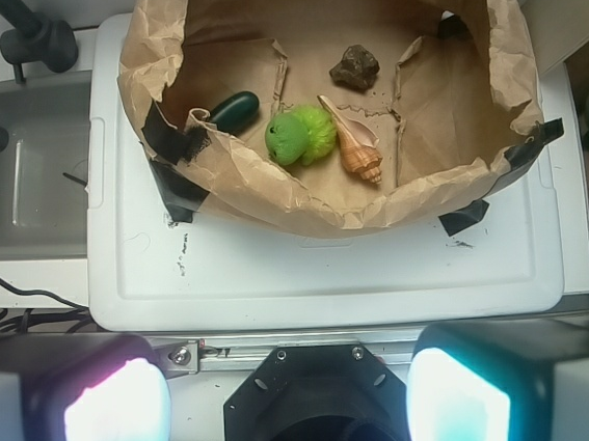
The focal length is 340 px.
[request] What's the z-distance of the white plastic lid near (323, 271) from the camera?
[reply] roughly 28.5 centimeters
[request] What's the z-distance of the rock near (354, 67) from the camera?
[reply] roughly 28.8 centimeters
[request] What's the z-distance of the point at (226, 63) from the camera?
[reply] roughly 30.5 centimeters
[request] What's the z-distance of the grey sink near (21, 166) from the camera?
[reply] roughly 36.2 centimeters
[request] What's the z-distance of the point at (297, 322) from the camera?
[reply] roughly 27.9 centimeters
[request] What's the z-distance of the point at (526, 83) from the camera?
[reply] roughly 20.1 centimeters
